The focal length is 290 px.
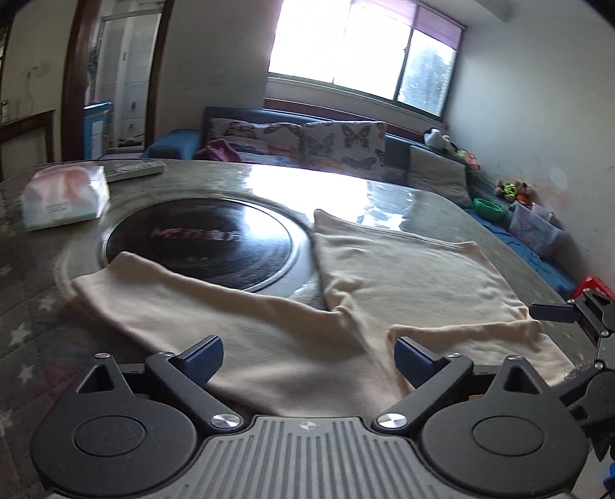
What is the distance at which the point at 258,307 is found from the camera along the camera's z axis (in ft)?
0.723

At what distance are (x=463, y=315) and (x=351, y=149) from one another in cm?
178.8

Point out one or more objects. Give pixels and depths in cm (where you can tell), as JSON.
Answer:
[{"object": "cream garment", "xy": [404, 276], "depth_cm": 31.0}, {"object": "tissue pack", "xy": [65, 196]}]

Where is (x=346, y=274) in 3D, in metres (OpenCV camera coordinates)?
(0.037, 0.005, 0.286)

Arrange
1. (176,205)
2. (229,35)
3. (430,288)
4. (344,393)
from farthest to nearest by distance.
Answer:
(229,35), (176,205), (430,288), (344,393)

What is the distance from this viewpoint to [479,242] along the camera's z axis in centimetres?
49.6

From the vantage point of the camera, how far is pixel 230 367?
172mm

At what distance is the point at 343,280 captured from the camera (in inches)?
10.53

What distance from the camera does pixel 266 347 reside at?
7.59 inches

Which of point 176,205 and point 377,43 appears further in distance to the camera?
point 377,43

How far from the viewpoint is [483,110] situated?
212.0 cm

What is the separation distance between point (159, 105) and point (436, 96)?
2.816 m

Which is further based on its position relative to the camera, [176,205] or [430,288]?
[176,205]

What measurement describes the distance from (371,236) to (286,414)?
0.919ft

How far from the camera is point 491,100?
1.983 m

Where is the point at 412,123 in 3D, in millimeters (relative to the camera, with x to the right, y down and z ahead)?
(1099, -1571, 2618)

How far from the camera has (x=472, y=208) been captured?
1957 mm

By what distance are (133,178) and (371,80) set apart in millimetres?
2804
